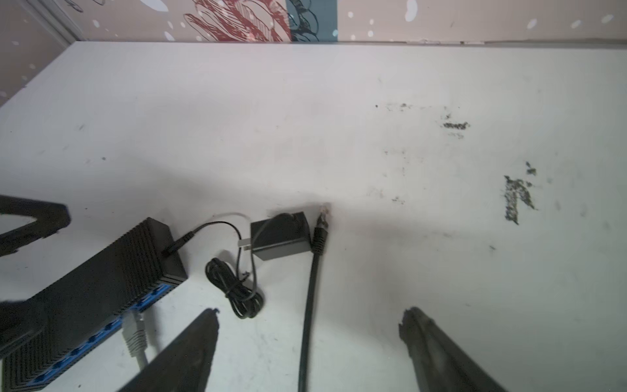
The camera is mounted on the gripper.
[request] Splitting the image down the middle, would the right piece hold less or more of the switch at (102, 281) than the left piece?
[reply] Less
[request] If the adapter at (281, 236) were exchanged with the switch at (102, 281), would the adapter at (281, 236) have to travel rightward in the camera's view?
[reply] No
[request] To bring the adapter at (281, 236) horizontally closer to the plug at (134, 335), is moving it rightward in the image the wrong way?
[reply] Yes
